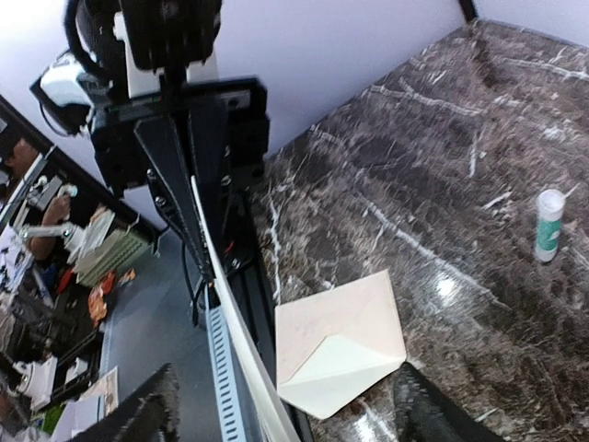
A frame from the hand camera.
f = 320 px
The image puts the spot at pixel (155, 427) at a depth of 7.2cm.
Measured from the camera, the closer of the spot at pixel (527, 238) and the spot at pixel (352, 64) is the spot at pixel (527, 238).
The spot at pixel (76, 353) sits 65.6cm from the camera.
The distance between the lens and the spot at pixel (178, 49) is 11.4cm.
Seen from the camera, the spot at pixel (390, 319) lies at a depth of 32.2cm.
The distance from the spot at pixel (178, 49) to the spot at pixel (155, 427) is 13.9cm.
